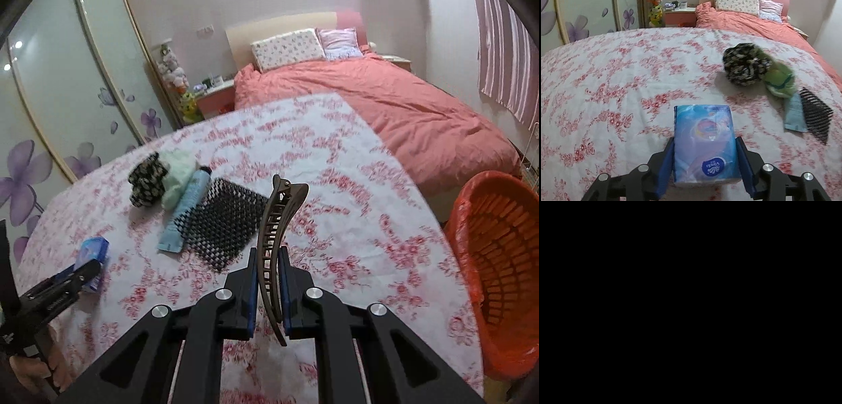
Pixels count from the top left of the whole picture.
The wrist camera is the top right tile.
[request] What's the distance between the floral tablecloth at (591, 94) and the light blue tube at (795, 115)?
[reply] Somewhere around 30.6 centimetres.
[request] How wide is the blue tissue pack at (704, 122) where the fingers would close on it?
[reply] 4.8 centimetres
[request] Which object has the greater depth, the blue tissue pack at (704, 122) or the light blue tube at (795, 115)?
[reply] The light blue tube is farther.
